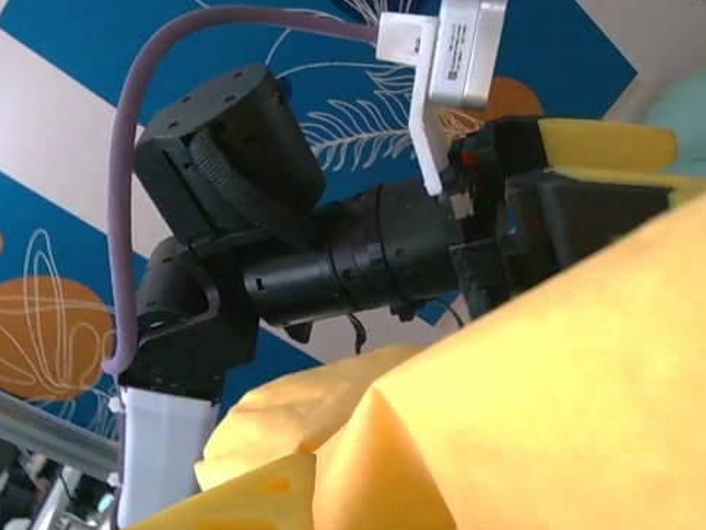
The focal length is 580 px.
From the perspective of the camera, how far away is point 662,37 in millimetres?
748

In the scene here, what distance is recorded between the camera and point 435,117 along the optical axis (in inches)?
9.24

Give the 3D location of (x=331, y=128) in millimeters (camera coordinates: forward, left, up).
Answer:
(662, 25, 156)

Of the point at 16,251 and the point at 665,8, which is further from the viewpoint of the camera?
the point at 665,8

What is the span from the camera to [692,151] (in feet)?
2.208

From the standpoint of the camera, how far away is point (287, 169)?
9.54 inches

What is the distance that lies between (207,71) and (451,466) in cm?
61.0

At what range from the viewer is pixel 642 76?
0.758m

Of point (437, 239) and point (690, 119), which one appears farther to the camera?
point (690, 119)

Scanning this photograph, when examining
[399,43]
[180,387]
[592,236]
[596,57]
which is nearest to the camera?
[592,236]

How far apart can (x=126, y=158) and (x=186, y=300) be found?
79 millimetres

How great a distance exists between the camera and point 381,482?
0.210 feet

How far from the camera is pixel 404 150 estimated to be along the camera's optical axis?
695 millimetres

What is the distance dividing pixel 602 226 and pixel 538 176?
0.087ft

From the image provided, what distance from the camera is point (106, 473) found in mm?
697

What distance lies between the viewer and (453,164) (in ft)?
0.833

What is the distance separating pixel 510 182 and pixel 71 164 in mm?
534

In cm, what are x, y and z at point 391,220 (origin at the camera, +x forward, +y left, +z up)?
(25.6, -1.7, 2.0)

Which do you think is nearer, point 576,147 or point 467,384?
point 467,384

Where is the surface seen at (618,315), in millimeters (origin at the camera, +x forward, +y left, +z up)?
(54, -24, -5)

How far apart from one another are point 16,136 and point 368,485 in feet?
2.077

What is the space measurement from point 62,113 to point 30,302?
0.215m

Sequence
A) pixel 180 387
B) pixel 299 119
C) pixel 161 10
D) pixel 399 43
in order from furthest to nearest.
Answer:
1. pixel 299 119
2. pixel 161 10
3. pixel 180 387
4. pixel 399 43
